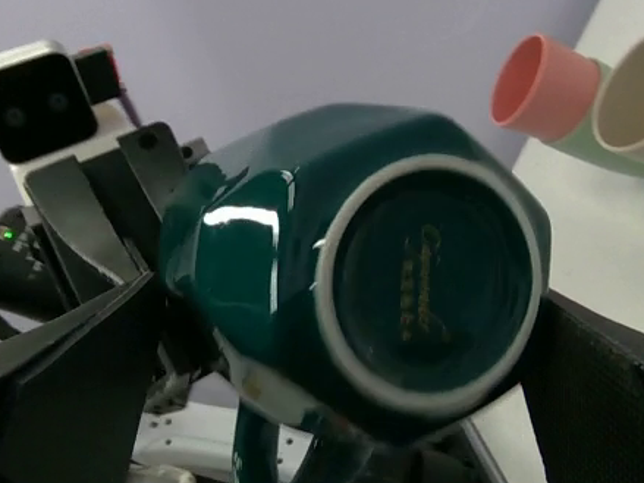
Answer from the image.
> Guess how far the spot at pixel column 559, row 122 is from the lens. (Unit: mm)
approx. 439mm
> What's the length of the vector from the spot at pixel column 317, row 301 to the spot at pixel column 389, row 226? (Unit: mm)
approx. 19mm
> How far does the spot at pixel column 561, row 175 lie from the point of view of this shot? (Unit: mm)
approx. 623mm
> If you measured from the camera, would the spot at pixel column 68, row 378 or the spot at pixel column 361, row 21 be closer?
the spot at pixel column 68, row 378
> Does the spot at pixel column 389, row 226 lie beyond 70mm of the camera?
yes
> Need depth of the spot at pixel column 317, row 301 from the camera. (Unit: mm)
approx. 98mm
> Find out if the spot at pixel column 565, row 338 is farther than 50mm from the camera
yes
